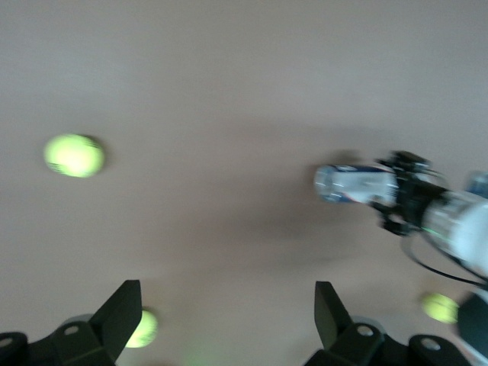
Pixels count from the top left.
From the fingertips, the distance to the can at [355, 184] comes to 434 mm.
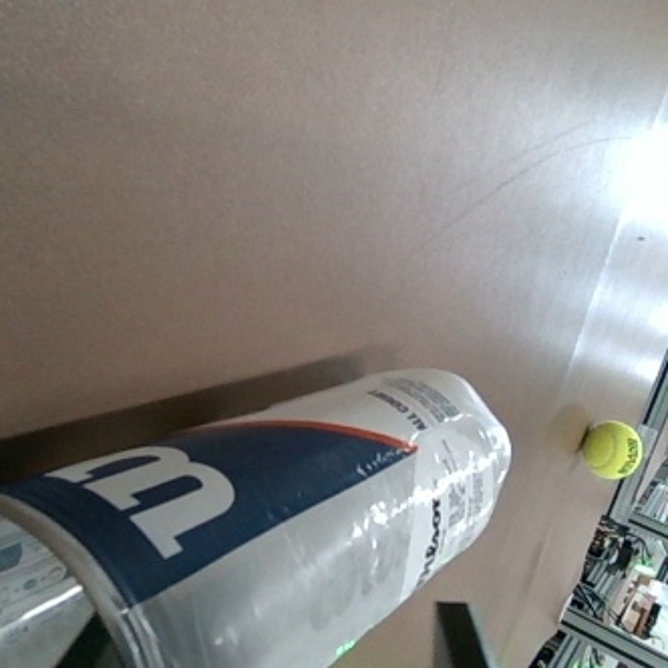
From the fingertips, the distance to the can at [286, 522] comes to 32 mm.
